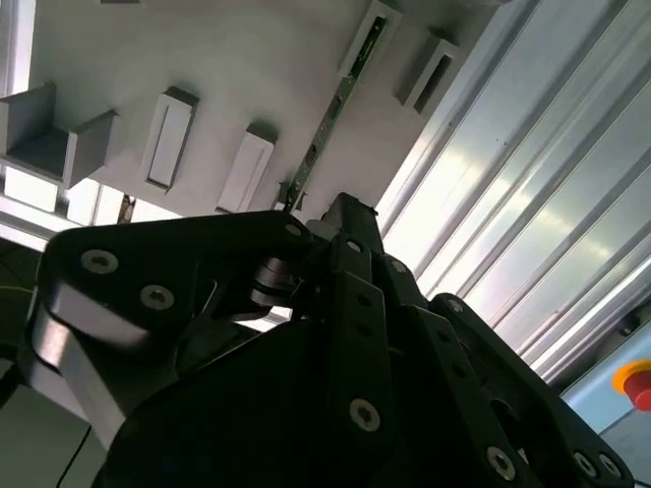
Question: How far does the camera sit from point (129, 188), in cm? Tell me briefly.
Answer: Point (129, 188) appears at a camera distance of 25.0 centimeters.

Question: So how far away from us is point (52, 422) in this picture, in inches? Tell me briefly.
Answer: Point (52, 422) sits 46.8 inches from the camera.

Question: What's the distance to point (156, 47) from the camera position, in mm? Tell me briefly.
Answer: Point (156, 47) appears at a camera distance of 207 millimeters.

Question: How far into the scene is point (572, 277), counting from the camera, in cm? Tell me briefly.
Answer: Measured from the camera, point (572, 277) is 28.8 centimeters away.

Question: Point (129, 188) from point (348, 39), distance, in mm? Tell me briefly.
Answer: Between point (129, 188) and point (348, 39), the distance is 157 millimeters.

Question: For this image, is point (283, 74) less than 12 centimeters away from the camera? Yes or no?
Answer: No.

